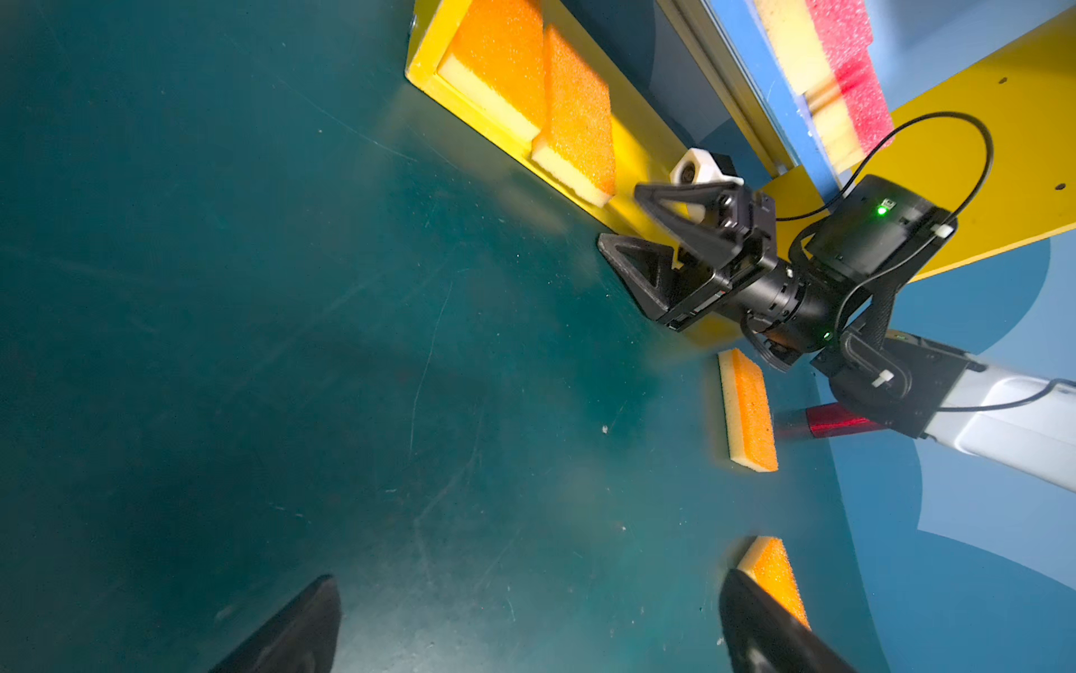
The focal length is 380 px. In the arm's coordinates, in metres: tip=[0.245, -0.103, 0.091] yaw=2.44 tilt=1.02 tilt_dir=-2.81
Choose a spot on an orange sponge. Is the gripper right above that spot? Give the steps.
Orange sponge: at (491, 64)
Where the gripper would land: (395, 561)
Error right in the picture ~ 0.012 m
Error up in the picture ~ 0.245 m
Picture right, in the arm's axes = (cos(yaw), sin(yaw)) = (cos(2.44), sin(2.44)) = (-0.764, 0.645)
Picture up, in the arm's axes = (-sin(yaw), cos(yaw)) = (-0.645, -0.764)
Move = error right * picture right + error up * picture up = 0.012 * (-0.764, 0.645) + 0.245 * (-0.645, -0.764) = (-0.167, -0.179) m
Goal = tip + move = (0.245, -0.103) + (-0.167, -0.179) = (0.078, -0.282) m
Distance to move = sqrt((-0.167)**2 + (-0.179)**2) = 0.245 m
Lined up (within 0.02 m)? 0.245 >= 0.02, so no
